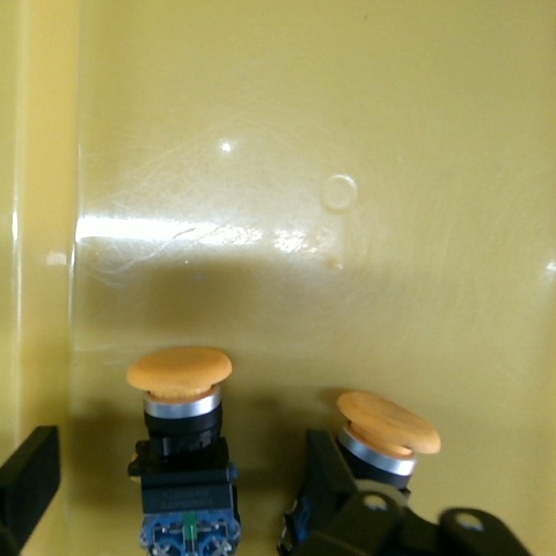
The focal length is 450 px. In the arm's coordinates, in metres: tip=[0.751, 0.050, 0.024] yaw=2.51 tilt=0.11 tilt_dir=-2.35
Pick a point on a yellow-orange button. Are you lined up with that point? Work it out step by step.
Yellow-orange button: pixel (181, 436)
Where the gripper would land: (186, 443)
Gap right in the image ≈ -0.002 m
Gap up in the image ≈ 0.003 m
Image right, in the arm's axes = (cos(yaw), sin(yaw)) = (cos(2.51), sin(2.51)) = (-0.807, 0.590)
Image up, in the arm's axes = (-sin(yaw), cos(yaw)) = (-0.590, -0.807)
Move = gap right × image right + gap up × image up = -0.002 × (-0.807, 0.590) + 0.003 × (-0.590, -0.807) = (0.000, -0.004) m
Target = tip + move = (0.751, 0.050) + (0.000, -0.004) = (0.751, 0.046) m
Length of the move = √(0.000² + (-0.004)²) = 0.004 m
Lined up (within 0.02 m)? 0.004 < 0.02, so yes
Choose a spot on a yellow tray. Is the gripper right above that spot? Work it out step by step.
Yellow tray: pixel (306, 175)
Where the gripper would land: (186, 443)
Gap right in the image ≈ 0.049 m
Gap up in the image ≈ 0.102 m
Image right, in the arm's axes = (cos(yaw), sin(yaw)) = (cos(2.51), sin(2.51)) = (-0.807, 0.590)
Image up, in the arm's axes = (-sin(yaw), cos(yaw)) = (-0.590, -0.807)
Move = gap right × image right + gap up × image up = 0.049 × (-0.807, 0.590) + 0.102 × (-0.590, -0.807) = (-0.100, -0.053) m
Target = tip + move = (0.751, 0.050) + (-0.100, -0.053) = (0.651, -0.003) m
Length of the move = √((-0.100)² + (-0.053)²) = 0.113 m
Lined up (within 0.02 m)? 0.113 ≥ 0.02, so no
